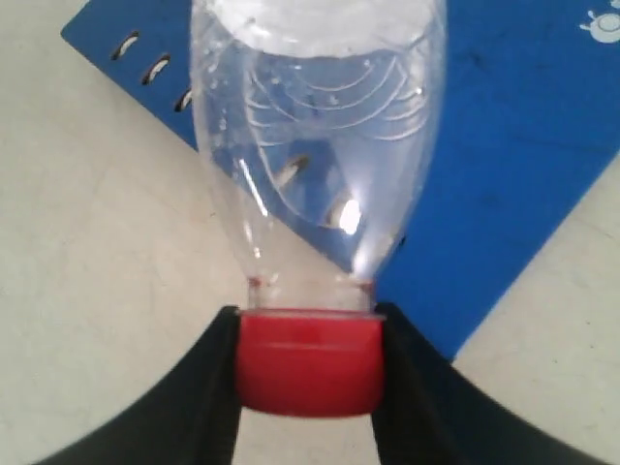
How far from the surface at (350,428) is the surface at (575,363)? ~3.9 inches.
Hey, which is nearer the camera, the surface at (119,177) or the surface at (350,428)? The surface at (350,428).
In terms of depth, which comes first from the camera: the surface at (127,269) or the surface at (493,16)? The surface at (493,16).
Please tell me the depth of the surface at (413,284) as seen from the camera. ~5.3 inches.
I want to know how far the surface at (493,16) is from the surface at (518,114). ~1.3 inches.
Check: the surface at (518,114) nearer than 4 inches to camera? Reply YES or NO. NO.
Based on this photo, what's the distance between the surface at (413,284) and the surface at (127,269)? ~4.6 inches.
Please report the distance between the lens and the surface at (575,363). ~5.4 inches.
